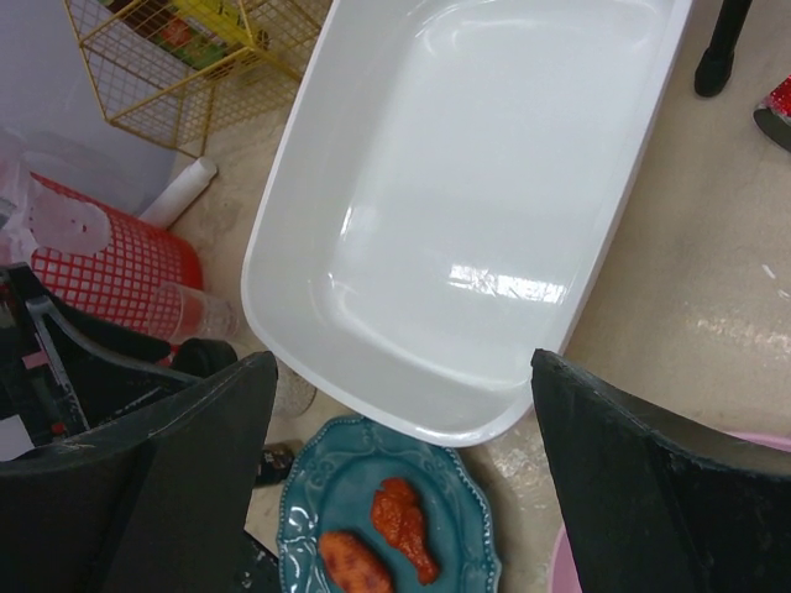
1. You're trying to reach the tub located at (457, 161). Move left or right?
right
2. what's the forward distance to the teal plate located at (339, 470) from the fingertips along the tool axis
roughly 6.9 cm
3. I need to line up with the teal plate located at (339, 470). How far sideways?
5.3 cm left
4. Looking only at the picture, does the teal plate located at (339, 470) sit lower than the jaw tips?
yes
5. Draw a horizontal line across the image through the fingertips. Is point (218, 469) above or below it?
below
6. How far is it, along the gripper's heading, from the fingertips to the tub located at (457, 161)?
roughly 26.0 cm
